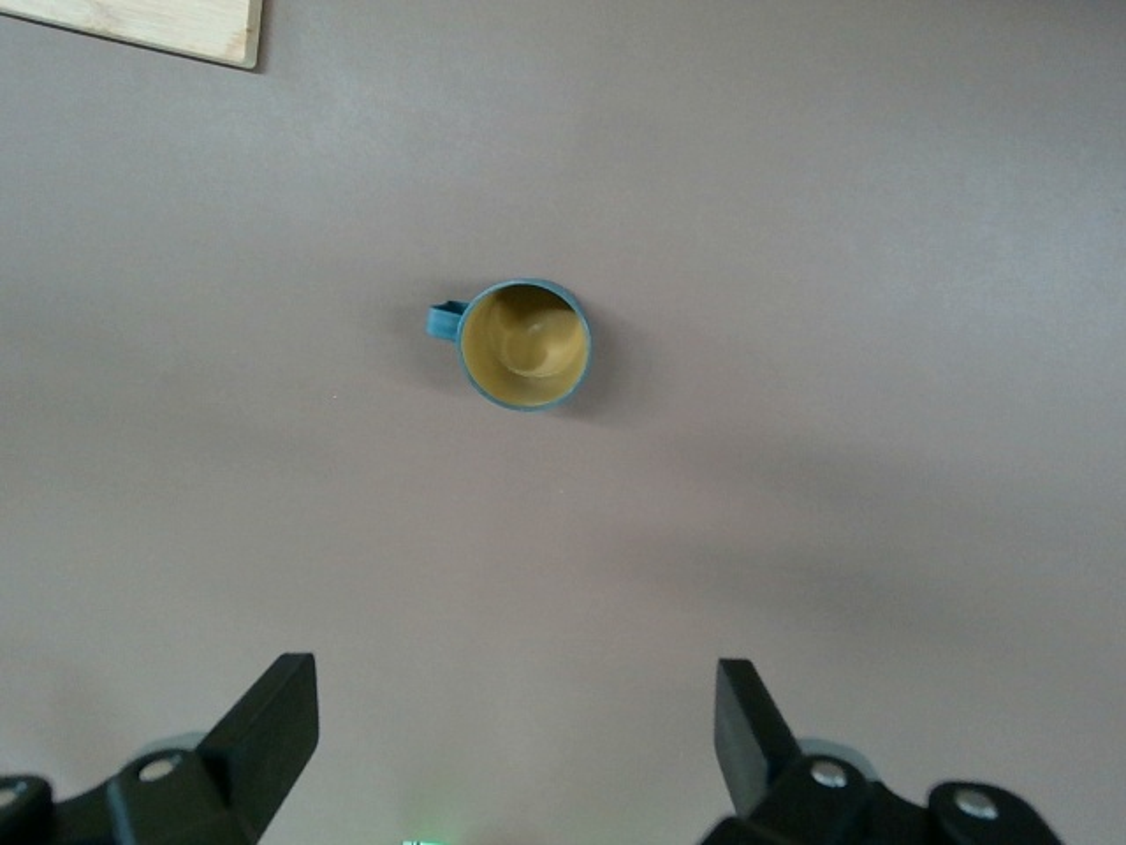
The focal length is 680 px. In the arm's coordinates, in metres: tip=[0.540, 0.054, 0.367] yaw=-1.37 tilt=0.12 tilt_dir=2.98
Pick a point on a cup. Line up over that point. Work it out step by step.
Cup: pixel (523, 345)
Spot straight below the gripper: (568, 396)
Error right in the image ~ -0.033 m
Error up in the image ~ 0.038 m
Image right, in the arm's axes = (cos(yaw), sin(yaw)) = (cos(-1.37), sin(-1.37)) = (0.199, -0.980)
Image up, in the arm's axes = (-sin(yaw), cos(yaw)) = (0.980, 0.199)
Move = error right * image right + error up * image up = -0.033 * (0.199, -0.980) + 0.038 * (0.980, 0.199) = (0.031, 0.040) m
Target = tip + move = (0.540, 0.054) + (0.031, 0.040) = (0.571, 0.094) m
Distance to move = sqrt(0.031**2 + 0.040**2) = 0.051 m
Lined up before the move (within 0.02 m)? 0.051 >= 0.02, so no
